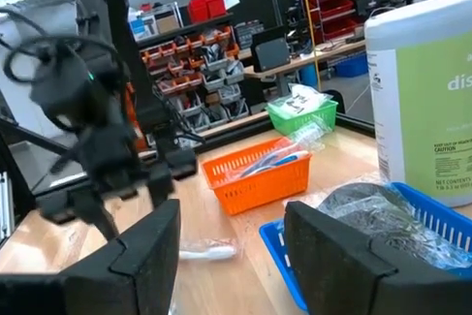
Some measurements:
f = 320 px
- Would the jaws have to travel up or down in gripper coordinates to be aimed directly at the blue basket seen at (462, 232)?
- down
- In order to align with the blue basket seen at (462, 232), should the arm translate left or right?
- right
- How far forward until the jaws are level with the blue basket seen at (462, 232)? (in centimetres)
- 11 centimetres
